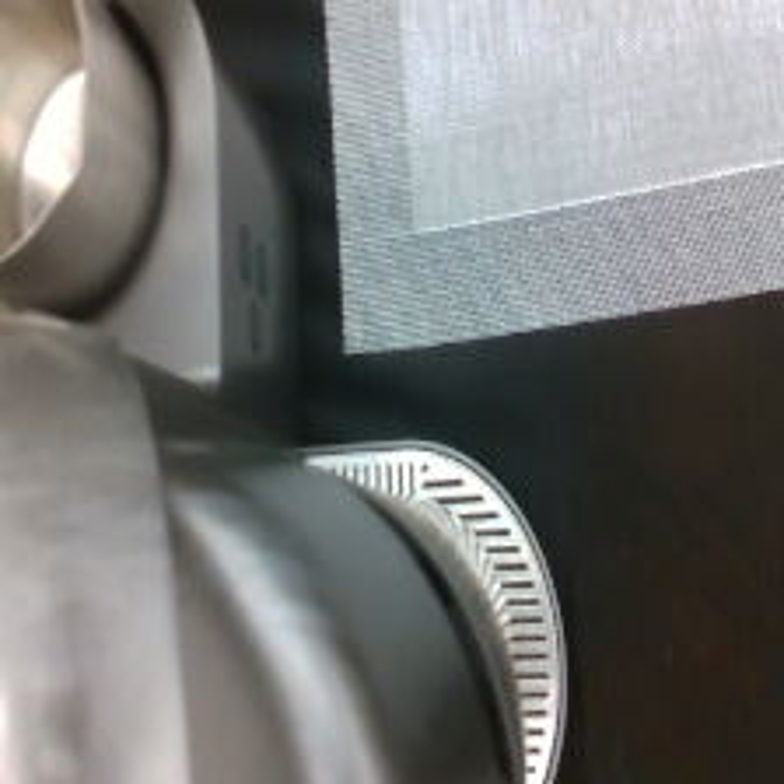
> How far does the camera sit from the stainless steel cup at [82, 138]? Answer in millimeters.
290 millimetres
